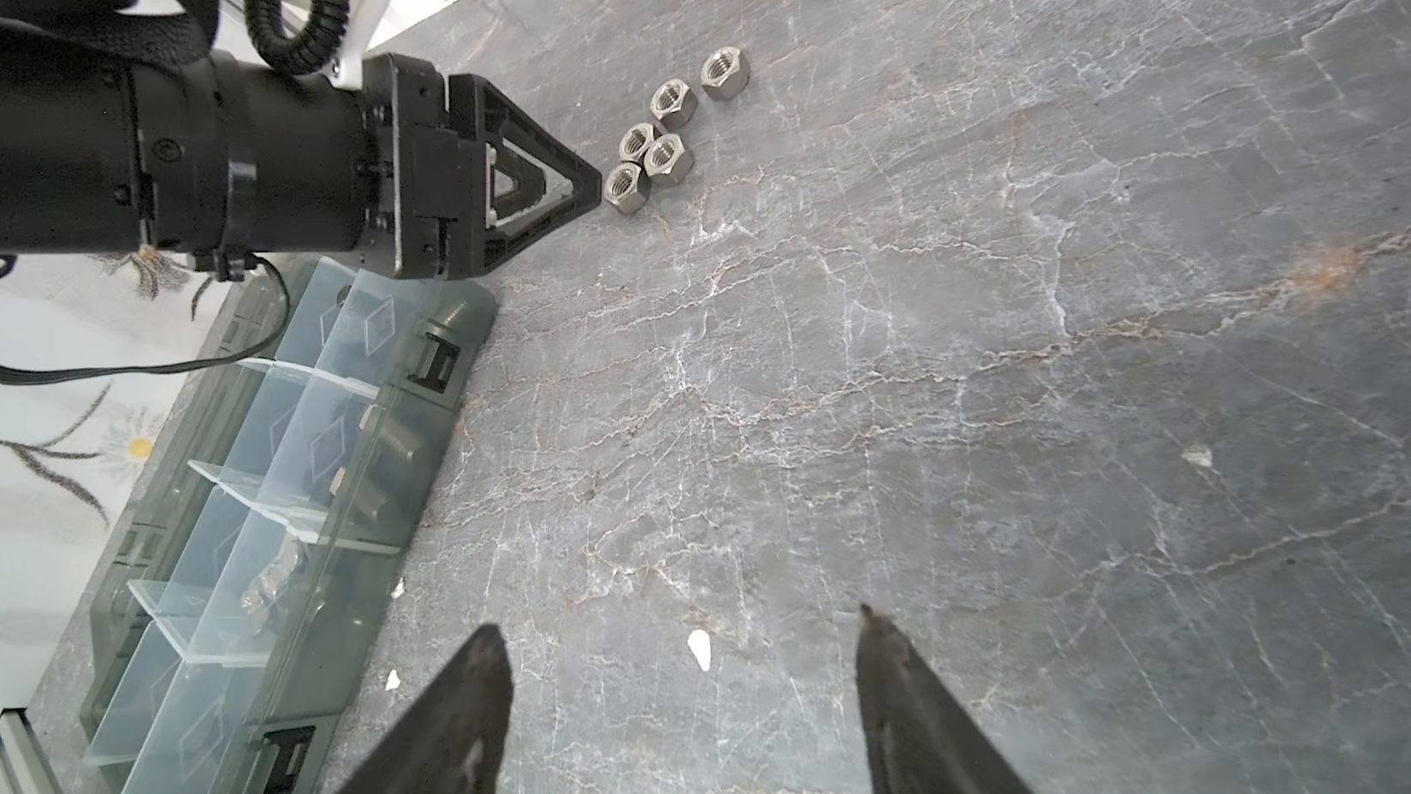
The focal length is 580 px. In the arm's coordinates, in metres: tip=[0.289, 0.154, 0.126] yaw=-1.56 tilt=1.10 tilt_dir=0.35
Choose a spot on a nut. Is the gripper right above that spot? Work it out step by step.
Nut: pixel (723, 78)
Spot straight below the gripper: (883, 668)
Error right in the picture ~ -0.030 m
Error up in the picture ~ 0.257 m
Picture right, in the arm's axes = (cos(yaw), sin(yaw)) = (cos(-1.56), sin(-1.56)) = (0.011, -1.000)
Picture up, in the arm's axes = (-sin(yaw), cos(yaw)) = (1.000, 0.011)
Move = error right * picture right + error up * picture up = -0.030 * (0.011, -1.000) + 0.257 * (1.000, 0.011) = (0.257, 0.033) m
New position = tip + move = (0.289, 0.154) + (0.257, 0.033) = (0.546, 0.187) m
Distance to move = sqrt(0.257**2 + 0.033**2) = 0.259 m
Lined up (within 0.02 m)? 0.259 >= 0.02, so no
